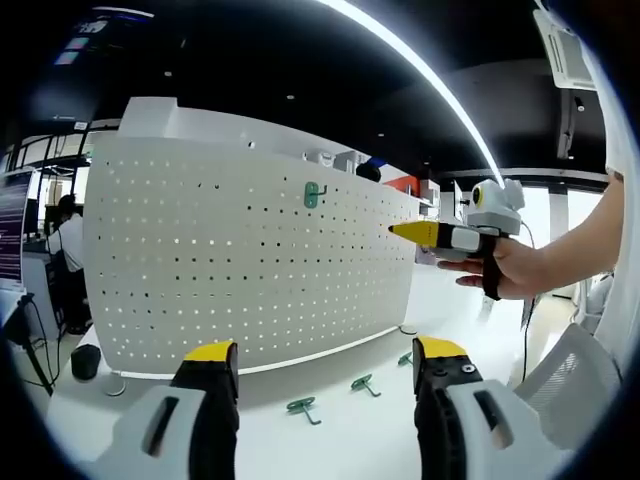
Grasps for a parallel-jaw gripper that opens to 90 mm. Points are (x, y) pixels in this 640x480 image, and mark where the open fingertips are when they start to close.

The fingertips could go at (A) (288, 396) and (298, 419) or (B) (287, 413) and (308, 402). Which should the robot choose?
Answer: A

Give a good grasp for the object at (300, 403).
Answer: [[287, 402], [309, 413]]

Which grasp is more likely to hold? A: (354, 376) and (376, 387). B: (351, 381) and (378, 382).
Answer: A

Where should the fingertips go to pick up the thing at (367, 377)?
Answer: [[354, 376], [373, 390]]

